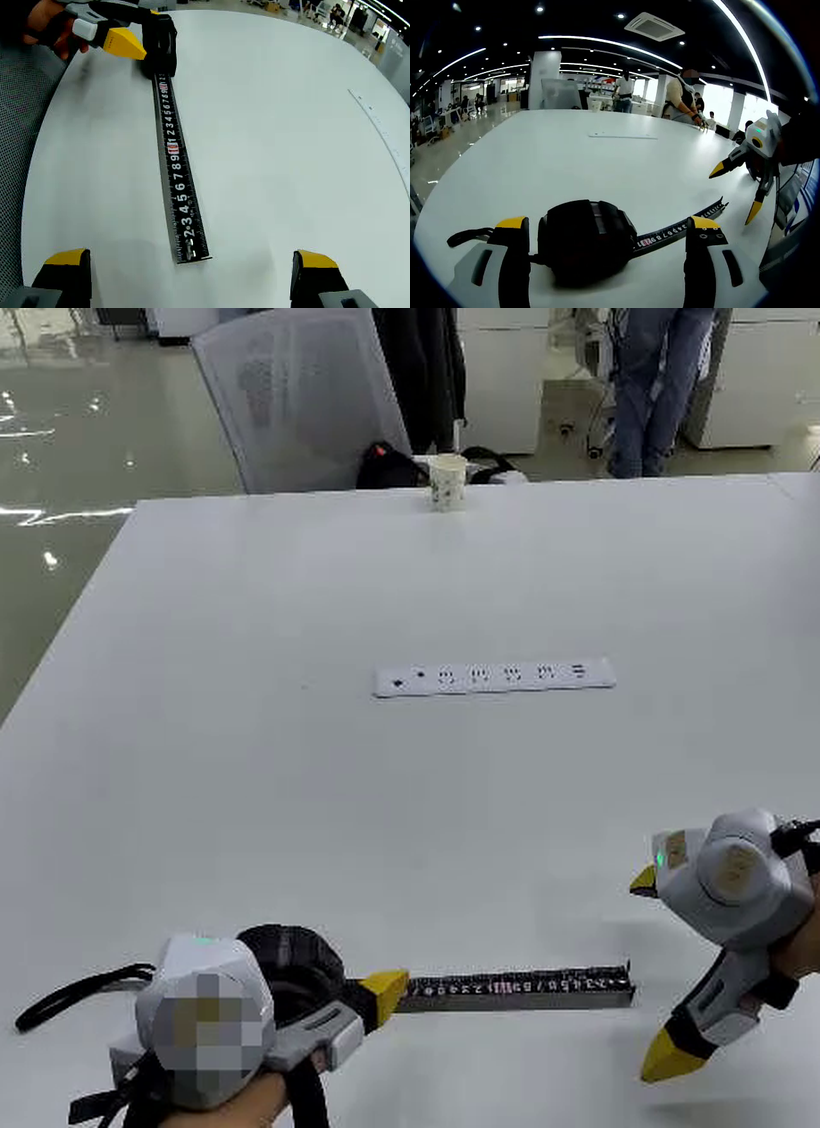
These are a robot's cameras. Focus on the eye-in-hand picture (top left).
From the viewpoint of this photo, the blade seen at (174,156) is 7 inches away.
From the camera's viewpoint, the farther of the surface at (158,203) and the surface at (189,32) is the surface at (189,32).
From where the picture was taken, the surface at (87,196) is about 6 inches away.
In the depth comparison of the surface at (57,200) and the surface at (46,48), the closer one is the surface at (57,200).
